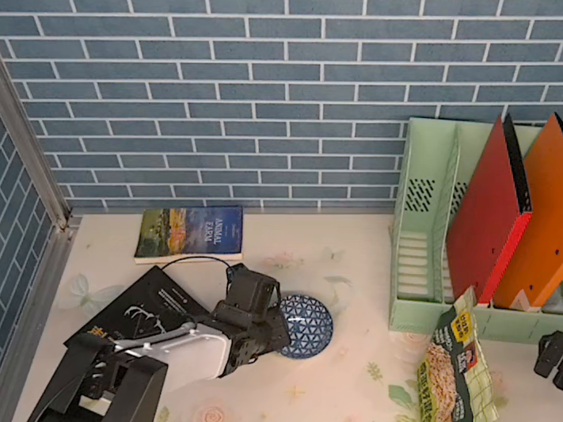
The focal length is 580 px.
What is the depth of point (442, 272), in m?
1.106
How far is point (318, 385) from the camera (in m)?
0.979
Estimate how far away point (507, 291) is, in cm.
99.7
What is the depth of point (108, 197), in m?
1.249
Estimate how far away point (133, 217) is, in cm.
123.7
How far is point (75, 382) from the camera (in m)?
0.523
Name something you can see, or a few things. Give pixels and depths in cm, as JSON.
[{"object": "green oats bag", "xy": [457, 410], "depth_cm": 81.0}, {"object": "mint green file rack", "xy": [438, 159], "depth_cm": 106.4}, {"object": "red folder", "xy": [485, 232], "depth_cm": 83.2}]
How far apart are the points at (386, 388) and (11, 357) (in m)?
0.680
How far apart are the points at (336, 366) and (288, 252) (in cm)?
26.5
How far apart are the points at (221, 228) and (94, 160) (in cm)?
28.5
